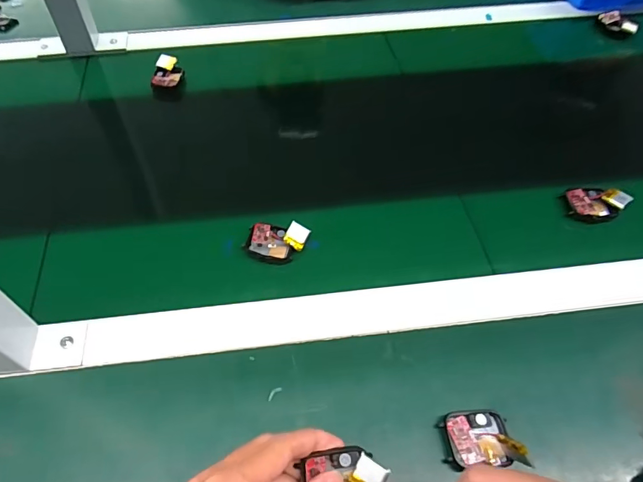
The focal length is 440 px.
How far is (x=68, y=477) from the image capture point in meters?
0.287

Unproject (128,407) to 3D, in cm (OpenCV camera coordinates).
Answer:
(-14.3, 12.3, 31.4)

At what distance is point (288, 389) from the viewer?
13.27 inches

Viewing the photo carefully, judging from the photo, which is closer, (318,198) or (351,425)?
(351,425)

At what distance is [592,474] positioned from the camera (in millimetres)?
326

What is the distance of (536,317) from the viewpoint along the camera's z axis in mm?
393

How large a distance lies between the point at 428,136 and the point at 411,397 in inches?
36.49

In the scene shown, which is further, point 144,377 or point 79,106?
point 79,106

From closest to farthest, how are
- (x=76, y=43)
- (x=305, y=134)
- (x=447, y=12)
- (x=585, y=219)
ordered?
(x=585, y=219), (x=76, y=43), (x=447, y=12), (x=305, y=134)

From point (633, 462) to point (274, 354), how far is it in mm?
264

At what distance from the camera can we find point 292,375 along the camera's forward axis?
344 millimetres

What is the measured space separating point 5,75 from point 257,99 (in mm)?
608

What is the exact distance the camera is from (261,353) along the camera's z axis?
1.153 ft

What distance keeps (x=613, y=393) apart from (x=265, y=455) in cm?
27.1

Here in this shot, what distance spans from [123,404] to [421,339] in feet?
0.778

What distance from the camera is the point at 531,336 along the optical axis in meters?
0.382

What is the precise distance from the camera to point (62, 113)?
557mm

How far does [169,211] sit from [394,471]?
72.4 cm

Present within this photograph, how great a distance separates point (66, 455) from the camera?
294 mm

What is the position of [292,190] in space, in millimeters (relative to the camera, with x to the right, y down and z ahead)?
(-78, -130, 1133)

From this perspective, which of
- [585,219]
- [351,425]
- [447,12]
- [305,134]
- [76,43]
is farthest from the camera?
[305,134]

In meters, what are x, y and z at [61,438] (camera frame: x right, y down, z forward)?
(-0.185, 0.140, 0.298)

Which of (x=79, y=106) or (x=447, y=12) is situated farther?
(x=447, y=12)
